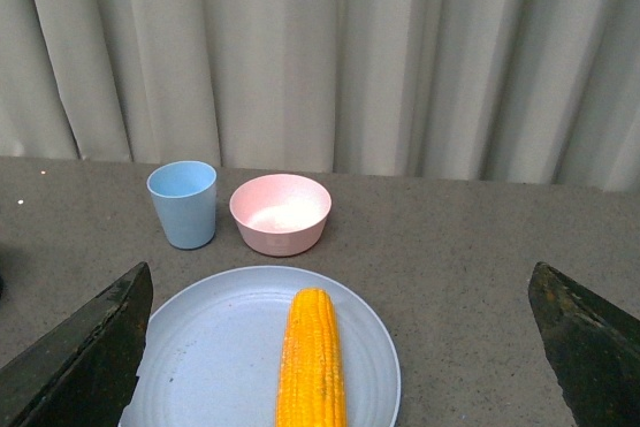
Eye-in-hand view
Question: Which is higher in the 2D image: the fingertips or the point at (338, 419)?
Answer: the fingertips

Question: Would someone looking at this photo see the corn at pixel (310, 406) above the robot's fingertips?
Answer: no

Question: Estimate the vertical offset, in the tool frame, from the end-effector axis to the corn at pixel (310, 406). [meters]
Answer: 0.230 m down

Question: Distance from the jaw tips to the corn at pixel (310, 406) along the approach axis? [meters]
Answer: about 0.116 m

